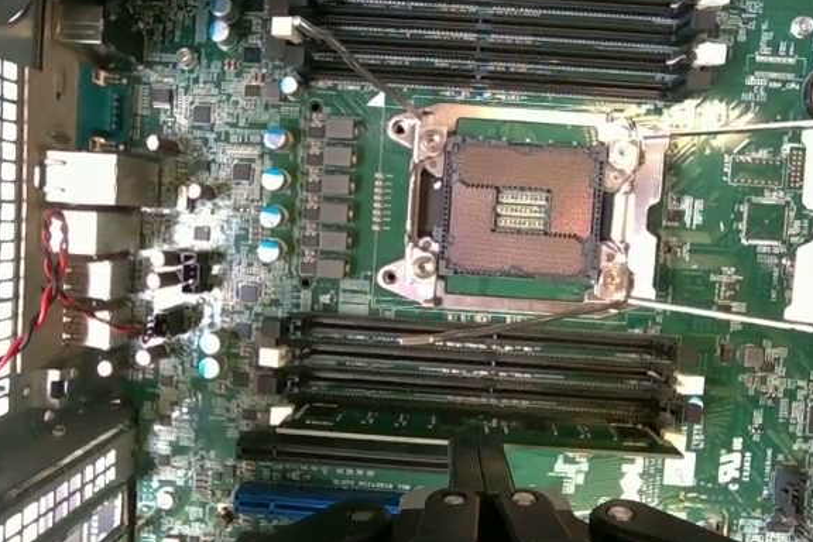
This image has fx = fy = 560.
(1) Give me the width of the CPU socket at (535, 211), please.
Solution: Approx. 86 mm
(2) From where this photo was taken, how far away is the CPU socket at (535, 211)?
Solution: Approx. 208 mm
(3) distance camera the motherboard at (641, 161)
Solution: Approx. 202 mm
